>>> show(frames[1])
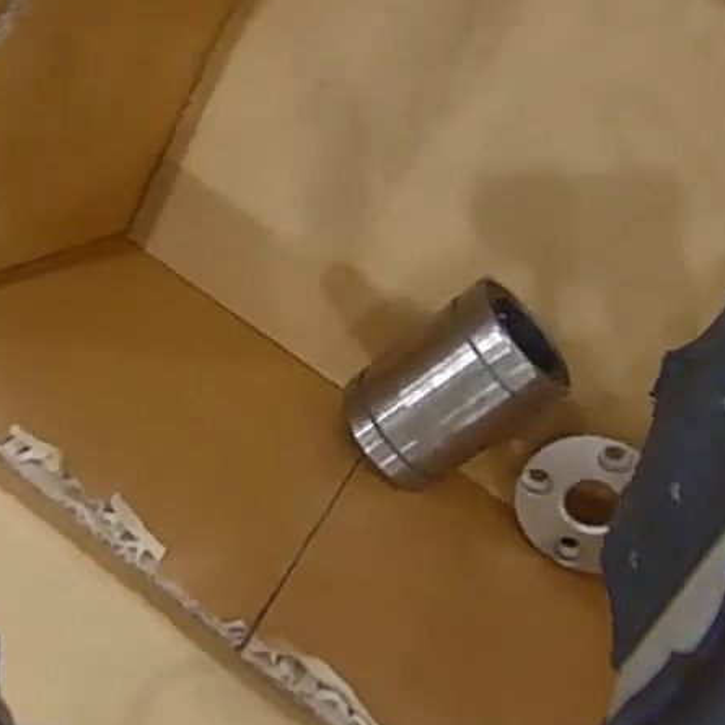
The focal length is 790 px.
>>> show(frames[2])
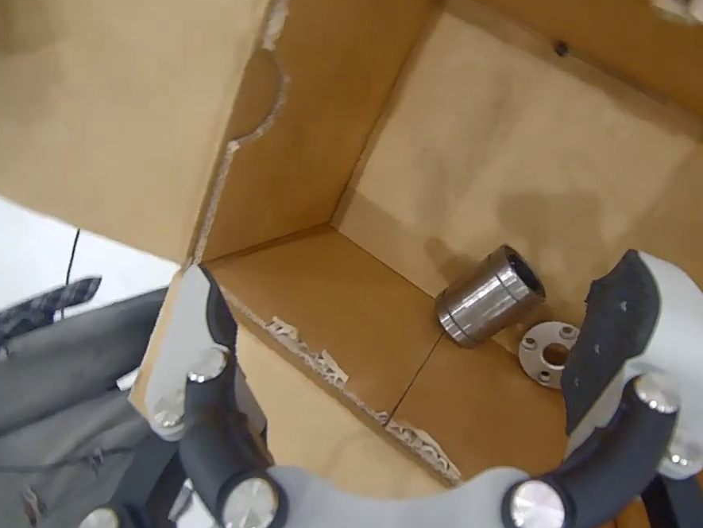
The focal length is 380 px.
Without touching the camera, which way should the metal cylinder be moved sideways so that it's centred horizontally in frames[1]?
Left.
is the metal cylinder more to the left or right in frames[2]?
Right.
